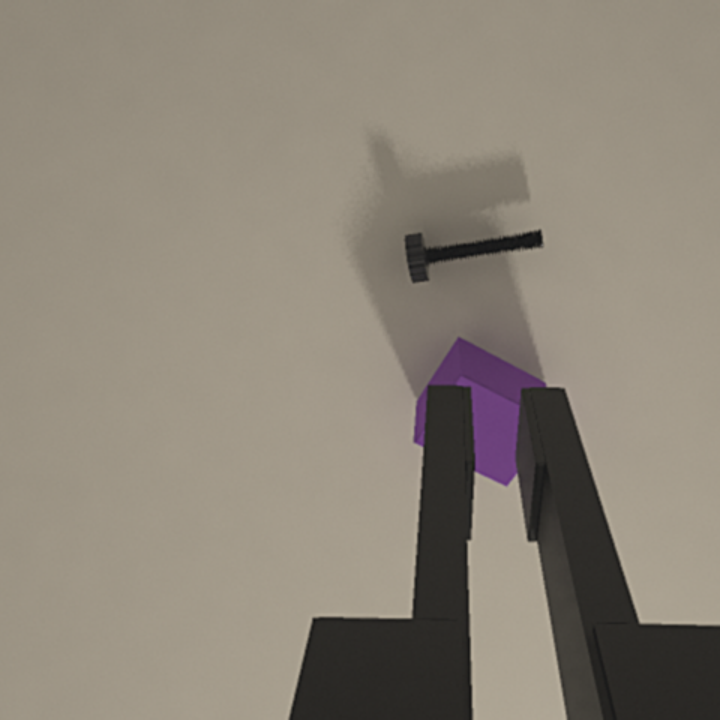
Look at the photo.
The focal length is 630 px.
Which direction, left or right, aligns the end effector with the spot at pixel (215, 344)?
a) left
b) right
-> a) left
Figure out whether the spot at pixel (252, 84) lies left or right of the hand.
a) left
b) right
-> a) left
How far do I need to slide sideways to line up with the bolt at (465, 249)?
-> Left: 5 millimeters.
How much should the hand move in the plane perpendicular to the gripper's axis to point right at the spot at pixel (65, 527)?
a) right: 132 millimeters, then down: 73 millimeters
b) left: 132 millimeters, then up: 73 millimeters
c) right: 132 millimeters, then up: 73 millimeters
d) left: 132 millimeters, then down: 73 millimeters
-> d) left: 132 millimeters, then down: 73 millimeters
